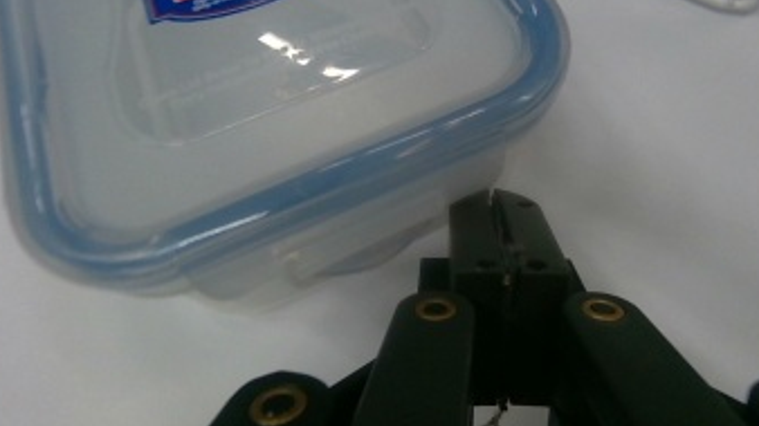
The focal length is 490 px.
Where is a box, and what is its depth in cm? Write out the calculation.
Position in the image: (259, 110)
Edges: (1, 124), (533, 124)
Span in the image = 533 − 1 = 532 px
True span ≈ 14.2 cm
Depth = focal length × true span / span in the image = 490 × 14.2 / 532 = 13.1 cm
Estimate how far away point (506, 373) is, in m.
0.08
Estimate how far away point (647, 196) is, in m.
0.12
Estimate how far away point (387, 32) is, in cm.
14.3
